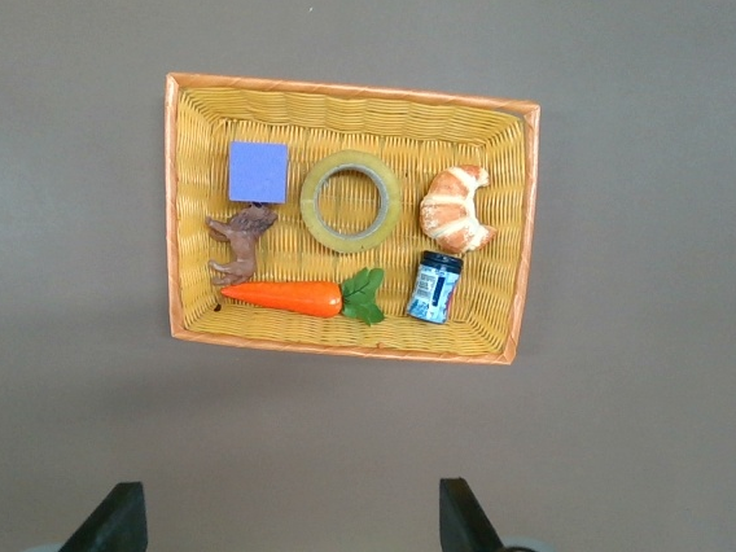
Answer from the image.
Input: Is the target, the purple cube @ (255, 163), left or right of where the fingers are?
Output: Left.
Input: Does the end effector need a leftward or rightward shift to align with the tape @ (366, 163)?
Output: Right.
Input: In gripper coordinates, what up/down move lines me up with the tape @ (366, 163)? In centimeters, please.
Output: Up 16.9cm.
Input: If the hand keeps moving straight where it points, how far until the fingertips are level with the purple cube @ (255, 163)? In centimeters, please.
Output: 38.2cm.
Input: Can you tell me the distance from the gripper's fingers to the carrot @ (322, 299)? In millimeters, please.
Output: 423mm.
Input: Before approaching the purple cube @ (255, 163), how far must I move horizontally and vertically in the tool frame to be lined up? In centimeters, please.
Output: Left 6.0cm, then up 16.5cm.
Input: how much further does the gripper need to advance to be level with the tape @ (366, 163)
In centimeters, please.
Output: 40.9cm.
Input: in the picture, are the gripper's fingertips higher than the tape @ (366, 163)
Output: No.
